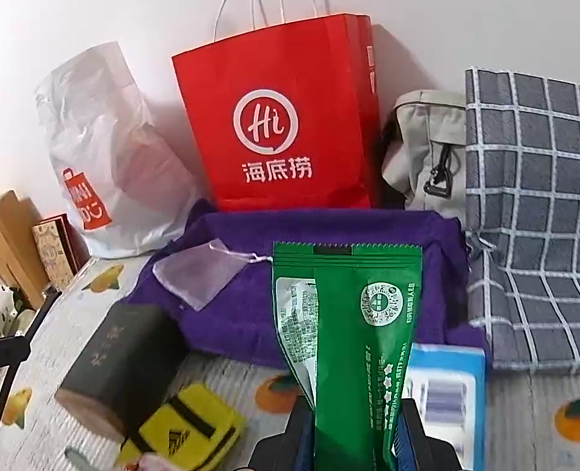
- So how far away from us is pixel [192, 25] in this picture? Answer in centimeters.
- approx. 51.0 cm
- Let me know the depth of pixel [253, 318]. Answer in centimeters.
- approx. 37.3 cm
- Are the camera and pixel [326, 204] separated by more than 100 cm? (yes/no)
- no
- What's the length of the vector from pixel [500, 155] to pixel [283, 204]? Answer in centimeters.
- approx. 28.2 cm
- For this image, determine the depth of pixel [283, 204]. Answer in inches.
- approx. 19.7 in
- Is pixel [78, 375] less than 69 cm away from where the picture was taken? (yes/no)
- yes
